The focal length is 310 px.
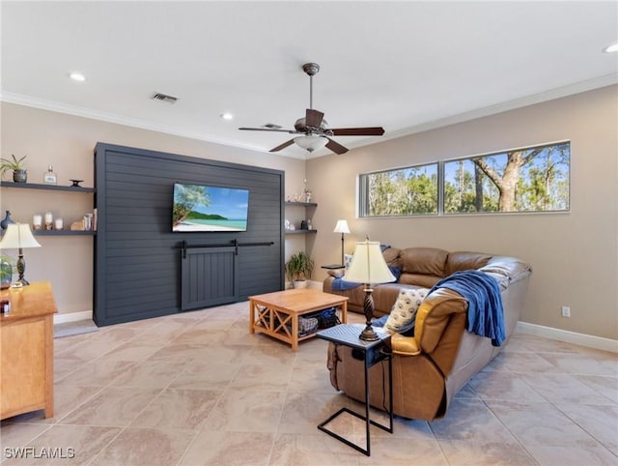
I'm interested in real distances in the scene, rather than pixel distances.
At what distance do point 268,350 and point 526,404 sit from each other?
2346 mm

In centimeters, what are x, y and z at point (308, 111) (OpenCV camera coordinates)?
(0, -109, 276)

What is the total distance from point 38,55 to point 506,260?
5253 mm

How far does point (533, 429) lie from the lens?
6.75ft

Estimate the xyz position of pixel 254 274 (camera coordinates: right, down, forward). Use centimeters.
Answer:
(-101, 76, 566)

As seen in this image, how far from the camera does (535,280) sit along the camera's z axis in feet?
12.8

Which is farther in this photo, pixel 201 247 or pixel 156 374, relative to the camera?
pixel 201 247

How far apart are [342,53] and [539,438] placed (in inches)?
131

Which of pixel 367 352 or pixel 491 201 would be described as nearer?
pixel 367 352

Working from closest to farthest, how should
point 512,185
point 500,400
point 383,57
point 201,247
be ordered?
point 500,400
point 383,57
point 512,185
point 201,247

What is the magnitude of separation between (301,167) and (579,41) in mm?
4970

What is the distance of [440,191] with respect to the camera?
489 cm

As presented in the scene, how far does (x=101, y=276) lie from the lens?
4086mm

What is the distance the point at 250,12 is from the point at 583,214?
4073 millimetres

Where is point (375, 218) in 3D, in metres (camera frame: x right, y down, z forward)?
(1.23, -0.28, 5.72)

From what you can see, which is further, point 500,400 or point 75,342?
point 75,342

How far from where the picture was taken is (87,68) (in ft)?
10.3

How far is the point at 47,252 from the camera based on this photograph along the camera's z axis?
4051mm

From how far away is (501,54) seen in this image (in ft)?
9.57

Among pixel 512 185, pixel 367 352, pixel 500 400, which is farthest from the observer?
pixel 512 185

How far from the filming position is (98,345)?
3.47 metres

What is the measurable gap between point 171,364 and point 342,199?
169 inches

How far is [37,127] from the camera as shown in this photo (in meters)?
3.97
